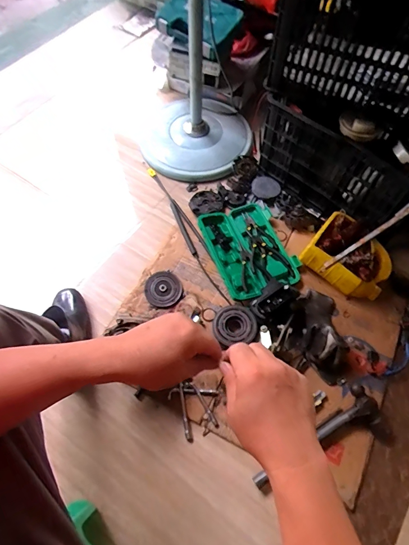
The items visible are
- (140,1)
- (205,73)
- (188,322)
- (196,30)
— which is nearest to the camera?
(188,322)

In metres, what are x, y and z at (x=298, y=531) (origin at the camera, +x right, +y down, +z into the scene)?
(0.075, 0.208, 0.286)

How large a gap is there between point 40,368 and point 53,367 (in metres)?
0.014

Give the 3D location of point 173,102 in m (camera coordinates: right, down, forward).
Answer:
(-0.119, -0.649, 1.327)

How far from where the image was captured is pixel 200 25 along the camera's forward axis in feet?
3.157

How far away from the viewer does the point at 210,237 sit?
3.339 ft

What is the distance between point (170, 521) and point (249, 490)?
0.177 meters

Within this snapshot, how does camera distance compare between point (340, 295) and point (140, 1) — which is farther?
point (140, 1)

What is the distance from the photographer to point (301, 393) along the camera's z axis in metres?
0.331

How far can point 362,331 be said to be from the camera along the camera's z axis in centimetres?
93.8

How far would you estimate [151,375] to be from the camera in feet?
1.167

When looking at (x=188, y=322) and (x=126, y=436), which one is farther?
(x=126, y=436)

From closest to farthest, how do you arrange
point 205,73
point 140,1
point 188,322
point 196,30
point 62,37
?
1. point 188,322
2. point 196,30
3. point 205,73
4. point 62,37
5. point 140,1

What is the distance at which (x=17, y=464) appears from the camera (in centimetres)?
45.1

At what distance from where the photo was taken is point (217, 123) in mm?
1237

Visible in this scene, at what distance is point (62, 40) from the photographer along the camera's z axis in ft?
4.513

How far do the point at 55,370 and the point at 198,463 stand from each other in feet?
1.882

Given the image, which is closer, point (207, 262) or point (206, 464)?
point (206, 464)

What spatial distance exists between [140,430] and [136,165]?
0.829 m

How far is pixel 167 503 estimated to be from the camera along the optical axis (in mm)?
764

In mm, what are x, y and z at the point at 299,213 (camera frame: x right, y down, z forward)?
(284, -177, 1054)

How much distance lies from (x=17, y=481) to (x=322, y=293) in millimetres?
800

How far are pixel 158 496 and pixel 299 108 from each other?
1061 mm
